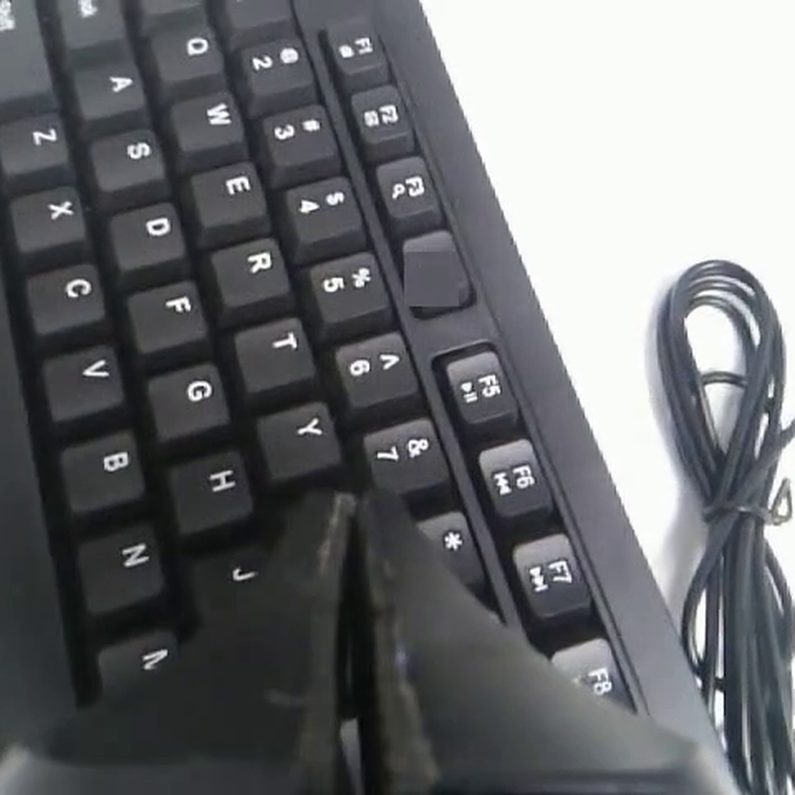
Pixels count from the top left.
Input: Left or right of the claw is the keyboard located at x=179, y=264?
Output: Going by the photo, left.
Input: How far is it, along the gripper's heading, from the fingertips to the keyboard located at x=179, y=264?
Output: 0.066 m.
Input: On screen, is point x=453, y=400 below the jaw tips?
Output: No.
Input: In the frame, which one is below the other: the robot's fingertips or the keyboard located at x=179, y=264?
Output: In the frame, the robot's fingertips are below the keyboard located at x=179, y=264.
